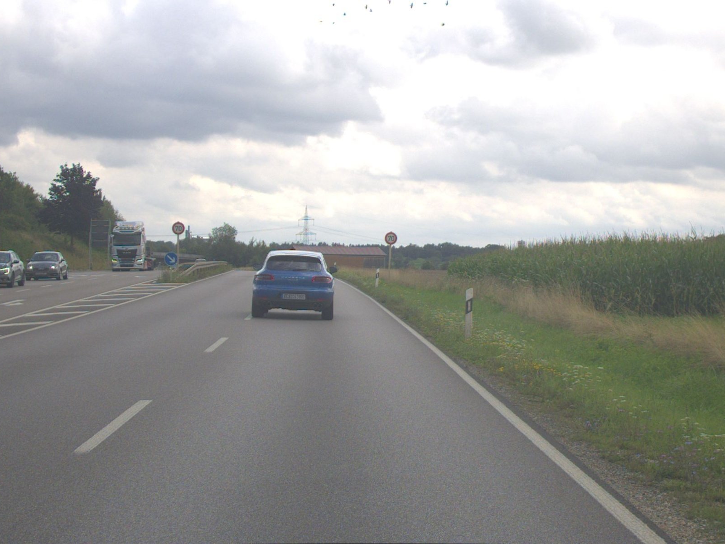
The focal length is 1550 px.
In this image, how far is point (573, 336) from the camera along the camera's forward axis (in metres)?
30.9

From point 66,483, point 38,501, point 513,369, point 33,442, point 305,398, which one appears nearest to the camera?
point 38,501

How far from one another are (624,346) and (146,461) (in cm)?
1665

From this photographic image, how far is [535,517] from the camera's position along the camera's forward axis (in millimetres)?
9195

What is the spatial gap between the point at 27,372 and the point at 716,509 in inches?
460

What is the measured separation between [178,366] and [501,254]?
43231 millimetres

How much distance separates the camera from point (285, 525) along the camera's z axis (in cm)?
878

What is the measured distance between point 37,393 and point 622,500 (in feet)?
27.9

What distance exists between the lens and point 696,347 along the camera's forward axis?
2289 cm

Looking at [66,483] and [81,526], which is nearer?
[81,526]

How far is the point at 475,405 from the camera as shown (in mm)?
16095

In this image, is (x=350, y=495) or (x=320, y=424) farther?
(x=320, y=424)

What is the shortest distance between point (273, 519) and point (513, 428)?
5.51 metres

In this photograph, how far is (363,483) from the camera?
10.4 metres

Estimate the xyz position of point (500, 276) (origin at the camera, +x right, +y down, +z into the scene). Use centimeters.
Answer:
(499, 18, 5611)

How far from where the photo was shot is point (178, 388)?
1728 centimetres

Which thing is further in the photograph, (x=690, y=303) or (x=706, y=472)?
(x=690, y=303)

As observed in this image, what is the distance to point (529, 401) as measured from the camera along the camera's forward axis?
55.8ft

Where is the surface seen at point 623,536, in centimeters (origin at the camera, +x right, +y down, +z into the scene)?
(144, 145, 855)

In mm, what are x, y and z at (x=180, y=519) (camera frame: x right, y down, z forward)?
(-1043, 1407, 8890)

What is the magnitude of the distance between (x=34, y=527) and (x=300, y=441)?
14.1 feet

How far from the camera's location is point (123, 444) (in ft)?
40.1

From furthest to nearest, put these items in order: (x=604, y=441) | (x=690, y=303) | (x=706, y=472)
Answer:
(x=690, y=303) > (x=604, y=441) > (x=706, y=472)
